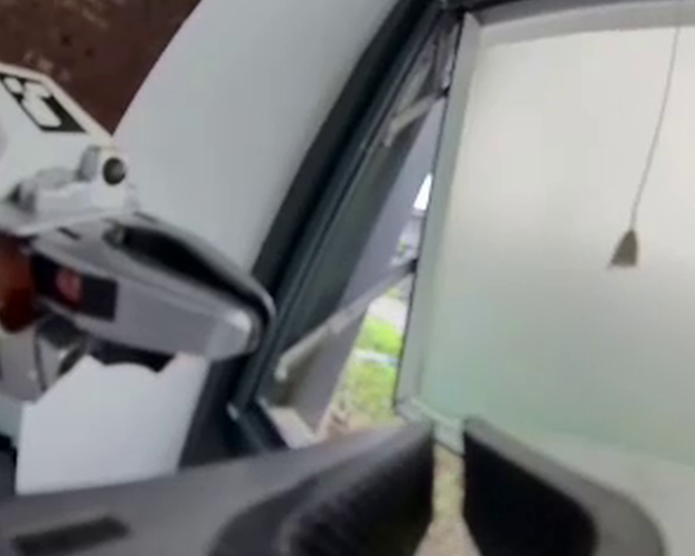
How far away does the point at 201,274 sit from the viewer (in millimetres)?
199

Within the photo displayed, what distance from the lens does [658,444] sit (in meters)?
0.327

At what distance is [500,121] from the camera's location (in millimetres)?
518

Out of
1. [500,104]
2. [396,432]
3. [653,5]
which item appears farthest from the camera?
[500,104]

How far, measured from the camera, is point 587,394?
413 millimetres

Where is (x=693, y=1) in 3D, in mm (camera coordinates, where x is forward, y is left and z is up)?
(234, -426, 364)

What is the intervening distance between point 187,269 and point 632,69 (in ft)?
1.823

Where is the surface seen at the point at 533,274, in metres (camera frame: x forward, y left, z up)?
(0.484, -0.279, 0.002)

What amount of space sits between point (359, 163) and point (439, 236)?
0.214m

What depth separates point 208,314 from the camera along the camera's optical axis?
0.149 meters

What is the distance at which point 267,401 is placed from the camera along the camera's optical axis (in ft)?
1.786

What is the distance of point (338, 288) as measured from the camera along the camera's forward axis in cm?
59.4

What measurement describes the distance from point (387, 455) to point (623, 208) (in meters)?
0.461

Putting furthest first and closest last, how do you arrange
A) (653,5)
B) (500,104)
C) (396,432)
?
(500,104)
(653,5)
(396,432)

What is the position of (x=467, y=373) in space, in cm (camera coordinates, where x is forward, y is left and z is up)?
(59.5, -20.7, -17.3)

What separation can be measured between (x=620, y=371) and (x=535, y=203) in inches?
10.83

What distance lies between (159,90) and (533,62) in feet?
1.802

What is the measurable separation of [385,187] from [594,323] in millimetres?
395

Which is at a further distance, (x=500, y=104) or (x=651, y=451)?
(x=500, y=104)

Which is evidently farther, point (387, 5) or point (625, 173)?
point (387, 5)

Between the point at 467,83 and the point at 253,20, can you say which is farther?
the point at 467,83

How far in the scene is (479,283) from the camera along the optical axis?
57.0 cm

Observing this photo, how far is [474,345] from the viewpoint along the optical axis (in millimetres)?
581
